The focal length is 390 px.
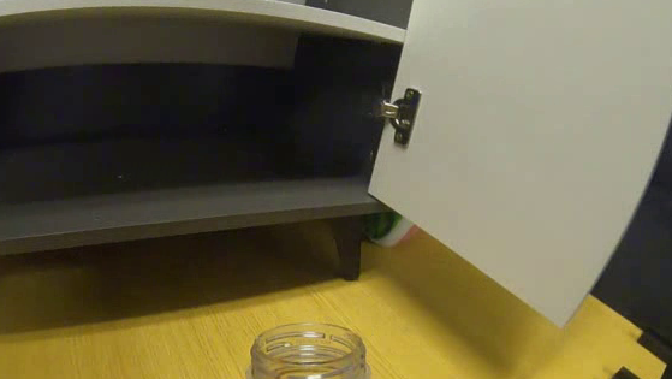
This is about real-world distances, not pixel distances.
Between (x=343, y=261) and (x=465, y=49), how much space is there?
0.28 metres

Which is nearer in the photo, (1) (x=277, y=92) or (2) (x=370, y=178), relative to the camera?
(2) (x=370, y=178)

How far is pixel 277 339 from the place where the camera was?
0.424ft

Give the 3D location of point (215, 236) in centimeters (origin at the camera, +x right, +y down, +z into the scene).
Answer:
(-15.2, 6.5, 46.4)

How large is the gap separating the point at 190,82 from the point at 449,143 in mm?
355

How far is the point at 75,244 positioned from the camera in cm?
22.9

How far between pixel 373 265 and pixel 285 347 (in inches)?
13.66

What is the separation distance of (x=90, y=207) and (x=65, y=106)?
0.25 m

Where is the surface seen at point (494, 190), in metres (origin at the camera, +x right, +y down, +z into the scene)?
(0.116, -0.001, 0.265)

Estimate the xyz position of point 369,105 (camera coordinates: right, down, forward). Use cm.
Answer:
(3.6, -10.2, 40.0)

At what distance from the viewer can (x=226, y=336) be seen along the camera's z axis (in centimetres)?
30.9

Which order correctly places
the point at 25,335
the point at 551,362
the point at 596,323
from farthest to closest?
the point at 596,323, the point at 551,362, the point at 25,335

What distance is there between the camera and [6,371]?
0.641 ft

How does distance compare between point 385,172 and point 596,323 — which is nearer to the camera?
point 385,172

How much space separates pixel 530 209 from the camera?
0.24 metres

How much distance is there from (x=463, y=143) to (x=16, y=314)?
44.2cm

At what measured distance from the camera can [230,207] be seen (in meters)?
0.30

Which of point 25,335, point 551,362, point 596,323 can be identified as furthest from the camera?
point 596,323

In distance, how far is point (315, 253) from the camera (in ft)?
1.54

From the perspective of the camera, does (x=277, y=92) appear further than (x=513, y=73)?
Yes

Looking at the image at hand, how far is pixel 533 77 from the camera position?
9.26 inches

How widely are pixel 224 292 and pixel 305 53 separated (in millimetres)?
365

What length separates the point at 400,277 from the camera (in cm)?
44.8
